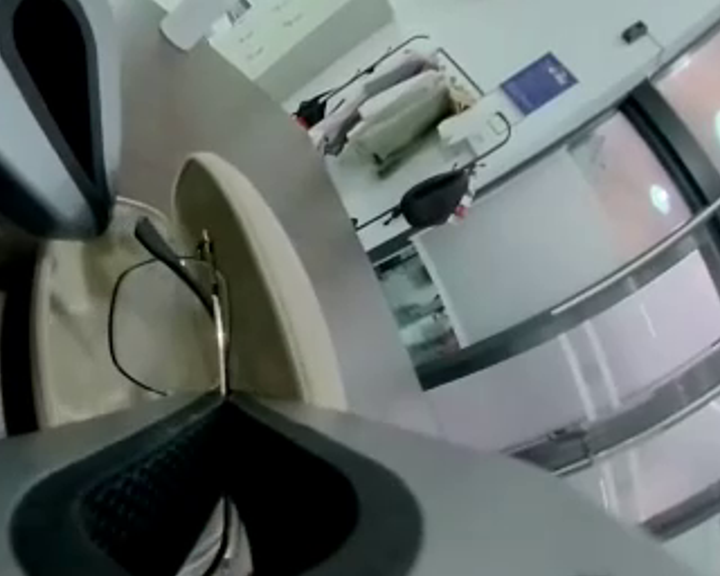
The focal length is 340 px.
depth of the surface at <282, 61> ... 228.6 centimeters
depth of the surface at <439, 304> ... 248.8 centimeters
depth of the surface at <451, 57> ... 204.4 centimeters
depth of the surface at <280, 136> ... 52.8 centimeters
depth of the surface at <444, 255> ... 247.7 centimeters
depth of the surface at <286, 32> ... 222.2 centimeters
